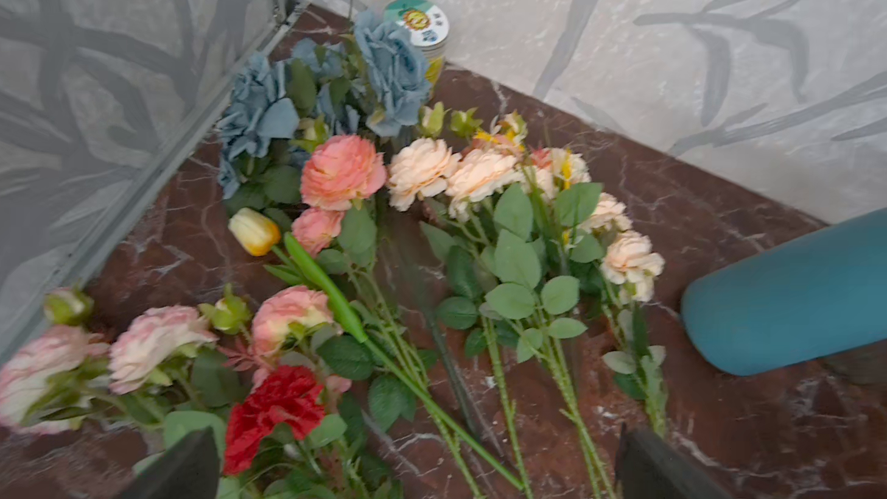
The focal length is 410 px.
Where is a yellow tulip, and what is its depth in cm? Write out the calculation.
Position in the image: (256, 232)
Endpoints: (236, 211), (271, 249)
Apparent size = sqrt((271 - 236)**2 + (249 - 211)**2) = 52 px
Physical size ~ 4.5 cm
Depth = focal length * physical size / apparent size = 410 * 4.5 / 52 = 35.5 cm
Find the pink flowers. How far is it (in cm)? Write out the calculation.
Position in the image: (472, 174)
Endpoints: (449, 197), (509, 155)
Apparent size = sqrt((509 - 449)**2 + (197 - 155)**2) = 73 px
Physical size ~ 6.5 cm
Depth = focal length * physical size / apparent size = 410 * 6.5 / 73 = 36.5 cm
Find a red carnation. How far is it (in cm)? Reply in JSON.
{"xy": [277, 412], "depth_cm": 25.5}
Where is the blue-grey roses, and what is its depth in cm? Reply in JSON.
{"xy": [265, 110], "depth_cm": 36.6}
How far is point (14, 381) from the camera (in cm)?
27.0
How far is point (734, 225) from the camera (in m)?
0.526
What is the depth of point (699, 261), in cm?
49.0
